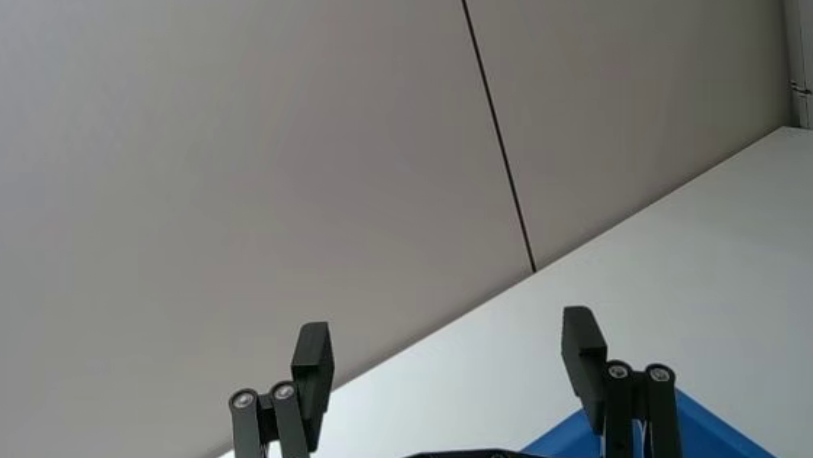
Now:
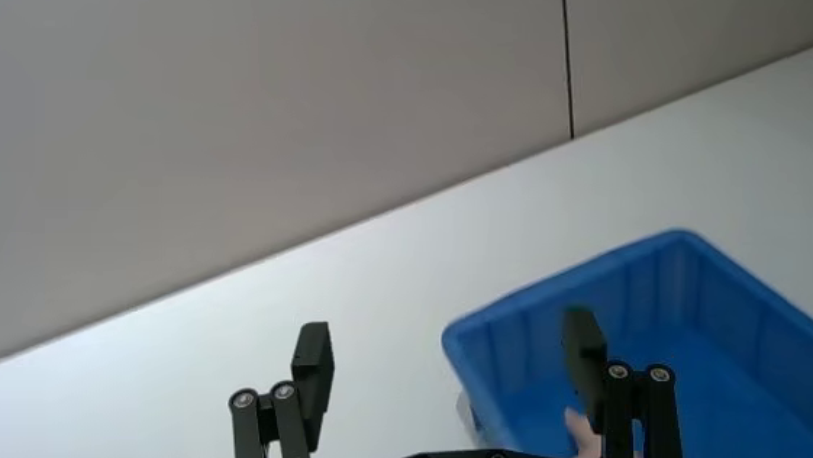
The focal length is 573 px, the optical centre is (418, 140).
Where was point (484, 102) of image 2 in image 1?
[436, 249]
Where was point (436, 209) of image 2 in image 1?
[401, 373]
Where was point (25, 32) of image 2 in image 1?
out of view
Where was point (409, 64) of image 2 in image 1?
[351, 224]
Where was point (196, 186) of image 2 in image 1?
[134, 389]
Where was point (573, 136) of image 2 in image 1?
[535, 269]
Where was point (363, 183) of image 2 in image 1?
hidden
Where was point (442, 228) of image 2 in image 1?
[408, 395]
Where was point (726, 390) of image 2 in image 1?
out of view
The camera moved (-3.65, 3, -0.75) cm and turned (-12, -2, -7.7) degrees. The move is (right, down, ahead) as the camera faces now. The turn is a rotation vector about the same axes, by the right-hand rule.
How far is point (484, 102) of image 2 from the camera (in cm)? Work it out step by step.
Match in image 1: (436, 249)
Lens distortion: small
With the camera's turn undone = (436, 249) rotated by (12, 2, 7.7) degrees = (449, 131)
Shift in x = 449 - 484 = -35 px
Pixels from centre = 449 - 418 = 31 px
Depth = (focal length * move right - pixels from centre * move ahead) / shift = (573 * (-3.65) - 31 * (-0.75)) / (-35) = (-2091.45 - (-23.25)) / (-35) = -2068.2 / (-35) = 59.1 cm
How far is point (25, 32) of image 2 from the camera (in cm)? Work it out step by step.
Match in image 1: out of view, so can't triangulate
Estimated depth: about 40.9 cm
